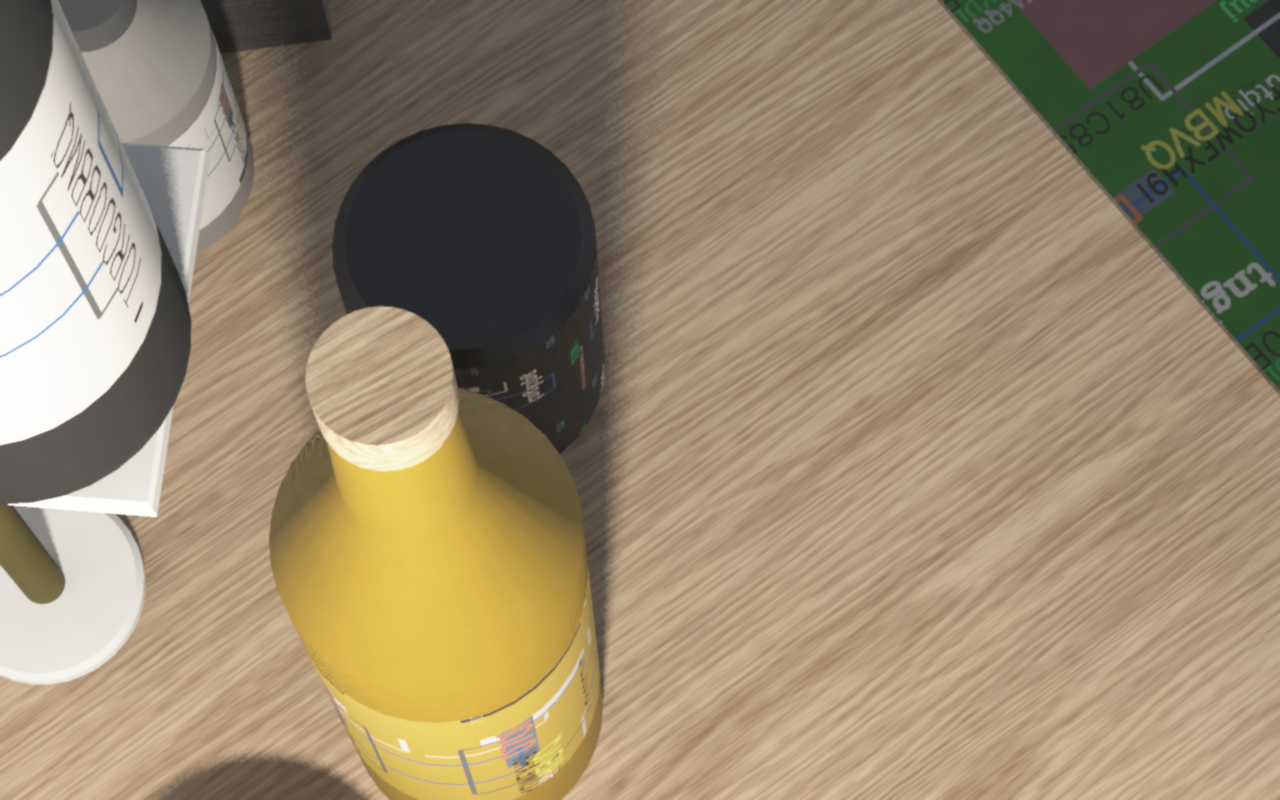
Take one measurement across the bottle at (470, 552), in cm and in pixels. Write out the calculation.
True size ≈ 7.5 cm
Edge pixels: (273, 574), (584, 540)
Apparent size = sqrt((584 - 273)^2 + (574 - 540)^2) = 313 px
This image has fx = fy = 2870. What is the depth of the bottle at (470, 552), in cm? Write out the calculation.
Depth = focal length * true size / apparent size = 2870 * 7.5 / 313 = 68.8 cm
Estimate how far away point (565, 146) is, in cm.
92.9
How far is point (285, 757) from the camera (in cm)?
86.4
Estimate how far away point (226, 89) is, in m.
0.870
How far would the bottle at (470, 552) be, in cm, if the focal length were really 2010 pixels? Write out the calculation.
Depth = focal length * true size / apparent size = 2010 * 7.5 / 313 = 48.2 cm
